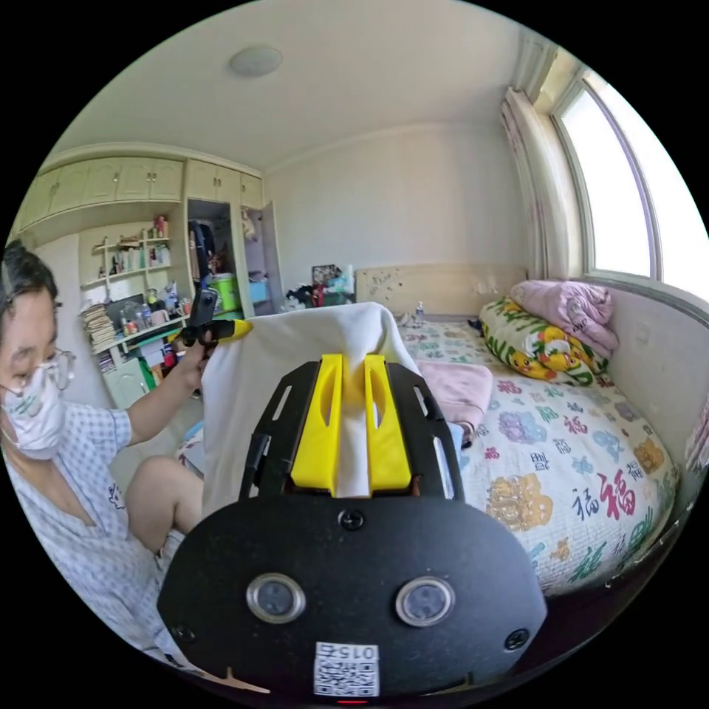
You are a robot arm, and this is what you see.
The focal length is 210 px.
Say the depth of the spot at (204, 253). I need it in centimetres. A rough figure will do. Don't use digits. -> two hundred seventeen centimetres
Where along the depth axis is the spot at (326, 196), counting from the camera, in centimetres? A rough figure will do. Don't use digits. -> two hundred thirty-seven centimetres
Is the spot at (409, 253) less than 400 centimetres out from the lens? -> yes
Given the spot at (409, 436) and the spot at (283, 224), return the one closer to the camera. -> the spot at (409, 436)
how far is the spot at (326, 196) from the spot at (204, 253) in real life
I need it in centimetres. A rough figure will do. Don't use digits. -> one hundred eighty-six centimetres
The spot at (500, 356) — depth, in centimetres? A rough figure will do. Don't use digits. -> one hundred fourteen centimetres
